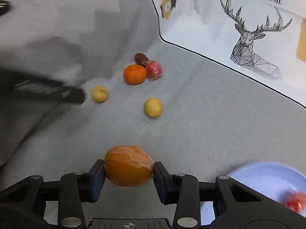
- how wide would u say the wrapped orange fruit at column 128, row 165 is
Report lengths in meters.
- I'd say 0.03 m.
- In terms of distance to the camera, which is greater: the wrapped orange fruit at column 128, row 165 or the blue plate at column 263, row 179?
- The blue plate is farther.
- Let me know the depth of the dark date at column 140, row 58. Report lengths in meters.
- That's 0.35 m.
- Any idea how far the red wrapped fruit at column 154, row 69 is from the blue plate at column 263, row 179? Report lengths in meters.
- Looks like 0.23 m.
